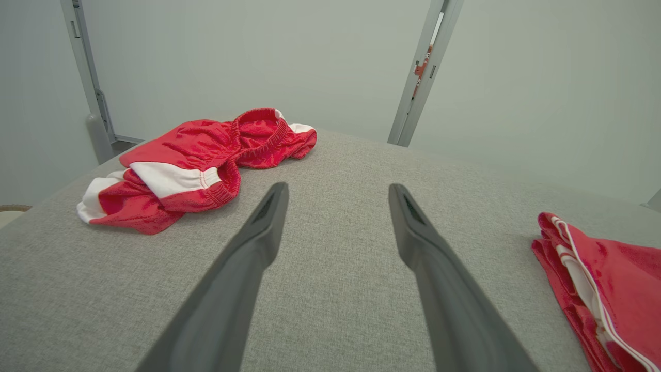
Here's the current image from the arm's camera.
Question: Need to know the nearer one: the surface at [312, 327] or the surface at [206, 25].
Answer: the surface at [312, 327]

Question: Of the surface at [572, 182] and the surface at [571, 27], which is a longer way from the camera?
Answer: the surface at [572, 182]

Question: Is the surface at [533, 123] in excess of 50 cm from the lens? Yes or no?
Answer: yes

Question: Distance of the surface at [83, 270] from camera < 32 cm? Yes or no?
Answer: yes

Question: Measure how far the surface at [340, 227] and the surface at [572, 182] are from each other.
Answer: 101.5 cm

